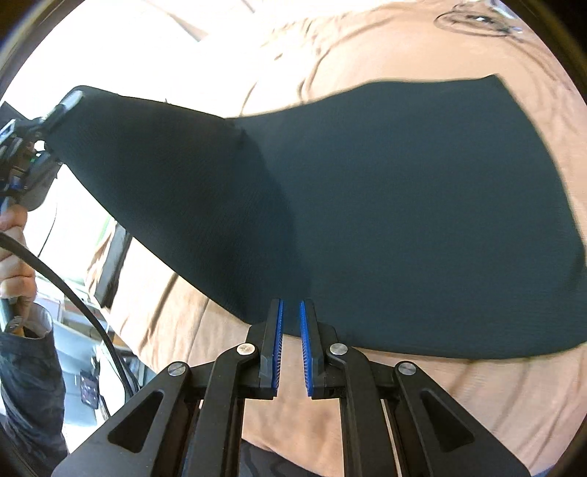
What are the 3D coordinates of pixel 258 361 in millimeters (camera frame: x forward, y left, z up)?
(82, 13, -46)

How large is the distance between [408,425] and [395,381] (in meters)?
0.02

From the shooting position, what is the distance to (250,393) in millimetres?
69

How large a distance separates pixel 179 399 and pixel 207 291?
0.455 feet

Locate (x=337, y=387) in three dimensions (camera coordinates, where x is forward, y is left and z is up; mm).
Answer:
(69, -16, -50)

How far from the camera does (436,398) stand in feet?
0.17

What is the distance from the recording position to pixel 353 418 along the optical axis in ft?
0.16

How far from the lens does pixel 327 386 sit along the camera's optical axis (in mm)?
68

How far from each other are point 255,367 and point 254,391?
11 mm

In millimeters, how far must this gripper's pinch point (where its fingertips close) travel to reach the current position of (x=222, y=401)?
79

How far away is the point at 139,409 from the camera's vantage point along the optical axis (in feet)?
0.15

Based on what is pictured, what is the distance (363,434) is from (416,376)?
3.6cm

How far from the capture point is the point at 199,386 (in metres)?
0.07

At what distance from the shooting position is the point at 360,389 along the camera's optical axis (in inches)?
2.39

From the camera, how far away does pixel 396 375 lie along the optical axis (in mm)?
67

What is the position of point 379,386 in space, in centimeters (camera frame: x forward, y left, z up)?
(6.7, -3.2, -5.1)

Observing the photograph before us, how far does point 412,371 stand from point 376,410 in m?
0.03

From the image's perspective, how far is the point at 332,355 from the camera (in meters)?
0.08
